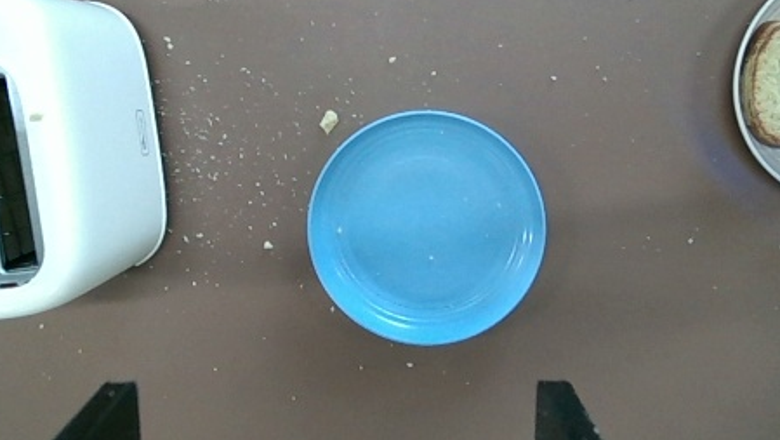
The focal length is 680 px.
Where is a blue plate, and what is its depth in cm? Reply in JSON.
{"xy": [424, 216], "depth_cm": 57.6}
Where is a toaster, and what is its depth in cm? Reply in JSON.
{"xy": [39, 73], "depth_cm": 42.7}
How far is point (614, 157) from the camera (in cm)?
56.7
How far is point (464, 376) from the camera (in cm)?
59.1
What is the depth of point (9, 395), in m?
0.62
